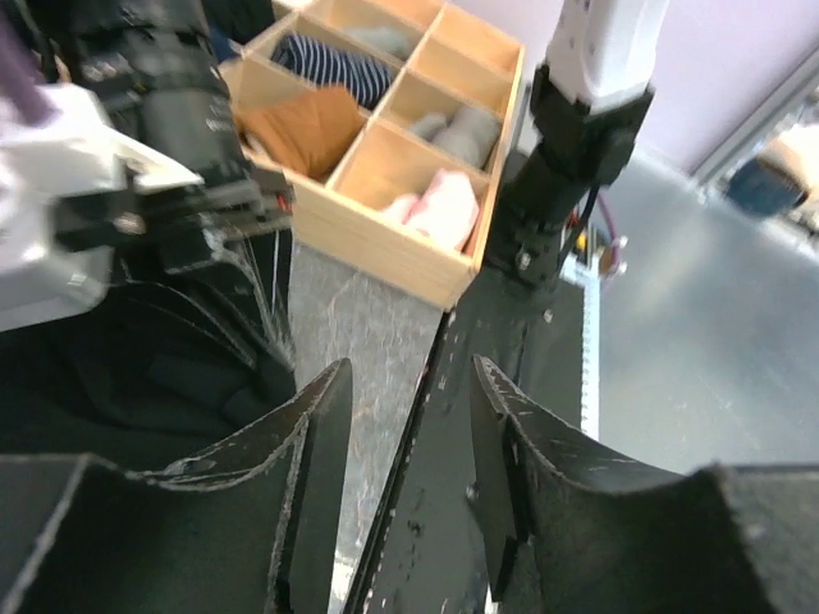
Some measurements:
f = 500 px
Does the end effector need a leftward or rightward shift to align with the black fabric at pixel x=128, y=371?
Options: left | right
left
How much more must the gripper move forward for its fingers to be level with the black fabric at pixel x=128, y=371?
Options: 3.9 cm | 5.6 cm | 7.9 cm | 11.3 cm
5.6 cm
